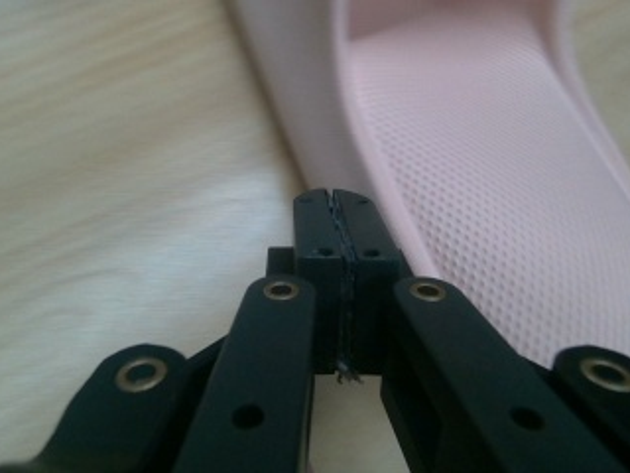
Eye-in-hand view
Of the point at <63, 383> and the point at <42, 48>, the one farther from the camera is the point at <42, 48>.
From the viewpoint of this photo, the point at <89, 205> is 0.107 m away.
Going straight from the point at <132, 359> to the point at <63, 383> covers 0.042 m.
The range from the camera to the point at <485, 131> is 0.159 m.
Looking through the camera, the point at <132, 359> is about 0.062 m away.
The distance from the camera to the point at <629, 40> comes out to 0.206 m.
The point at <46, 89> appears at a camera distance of 0.117 m.
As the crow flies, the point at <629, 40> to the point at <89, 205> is 0.244 m.
